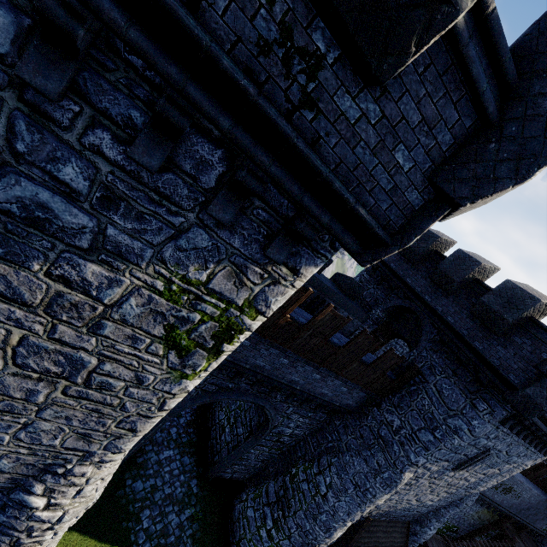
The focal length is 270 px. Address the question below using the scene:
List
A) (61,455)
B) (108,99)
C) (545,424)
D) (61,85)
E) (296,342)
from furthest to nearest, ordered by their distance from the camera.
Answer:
(545,424) → (296,342) → (61,455) → (108,99) → (61,85)

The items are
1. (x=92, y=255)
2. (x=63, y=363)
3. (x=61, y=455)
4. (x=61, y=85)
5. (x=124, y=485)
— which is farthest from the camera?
(x=124, y=485)

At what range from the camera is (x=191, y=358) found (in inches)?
197

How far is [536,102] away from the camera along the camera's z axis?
299cm

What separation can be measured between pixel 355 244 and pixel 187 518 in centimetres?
1567

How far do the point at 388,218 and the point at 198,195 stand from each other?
248 centimetres

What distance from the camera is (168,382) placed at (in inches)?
206

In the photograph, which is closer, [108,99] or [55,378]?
[108,99]

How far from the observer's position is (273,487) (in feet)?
45.4

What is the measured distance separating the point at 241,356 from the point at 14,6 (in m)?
8.82

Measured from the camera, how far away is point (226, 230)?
12.4ft

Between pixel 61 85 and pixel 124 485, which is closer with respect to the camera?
pixel 61 85

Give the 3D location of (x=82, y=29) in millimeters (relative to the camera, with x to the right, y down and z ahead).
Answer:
(-1543, -1971, 2209)

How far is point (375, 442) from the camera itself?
472 inches

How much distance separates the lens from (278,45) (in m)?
2.40

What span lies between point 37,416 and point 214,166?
5595 mm

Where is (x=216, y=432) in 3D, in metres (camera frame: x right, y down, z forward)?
(-3.36, 9.37, 16.16)

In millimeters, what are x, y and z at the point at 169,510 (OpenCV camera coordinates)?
(-4734, 10813, 12469)

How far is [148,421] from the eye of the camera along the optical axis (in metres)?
5.78

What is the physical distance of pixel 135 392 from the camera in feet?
17.0

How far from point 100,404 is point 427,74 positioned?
7032 mm

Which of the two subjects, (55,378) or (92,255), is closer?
(92,255)

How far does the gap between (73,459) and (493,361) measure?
13090 millimetres
